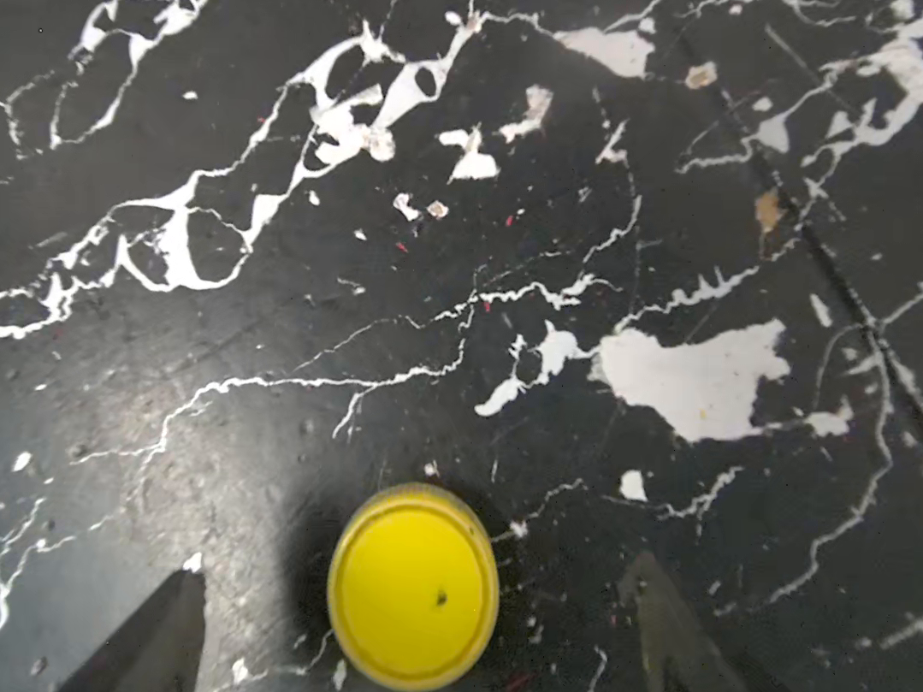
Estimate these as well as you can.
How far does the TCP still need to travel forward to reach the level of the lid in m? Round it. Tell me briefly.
Around 0.01m forward.
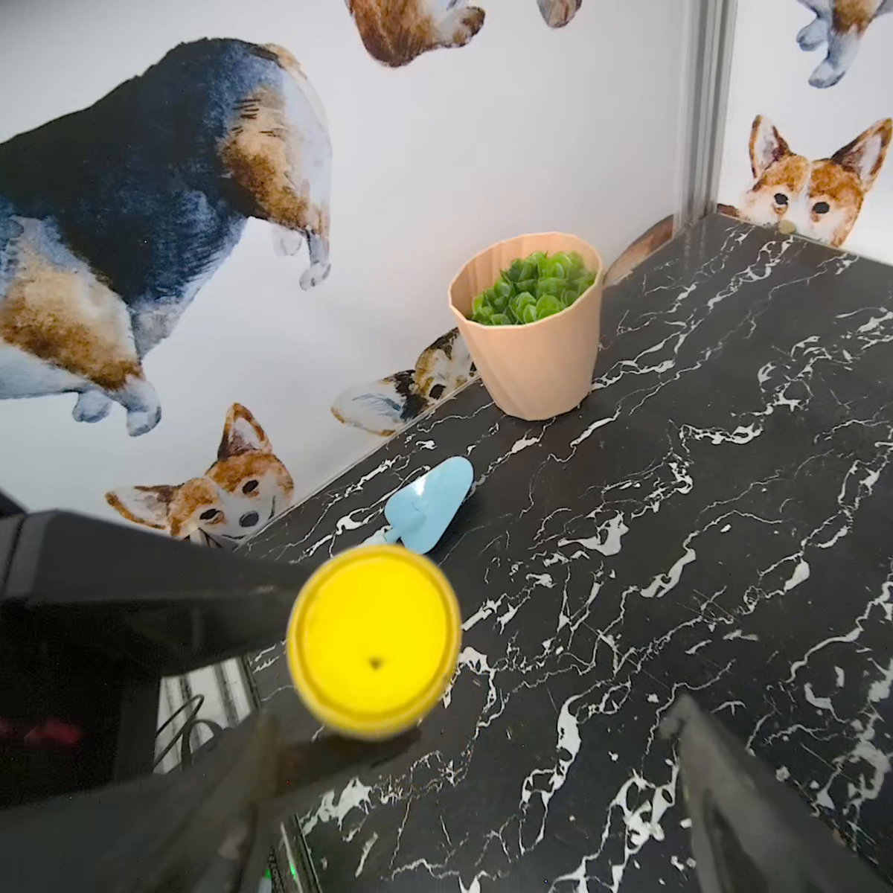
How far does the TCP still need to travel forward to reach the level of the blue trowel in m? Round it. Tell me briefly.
Around 0.31m forward.
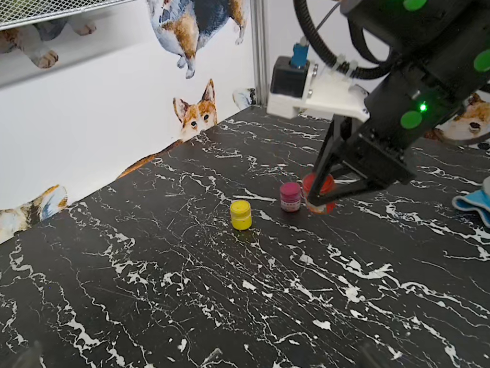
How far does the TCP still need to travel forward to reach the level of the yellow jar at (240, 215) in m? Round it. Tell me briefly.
Around 0.37m forward.
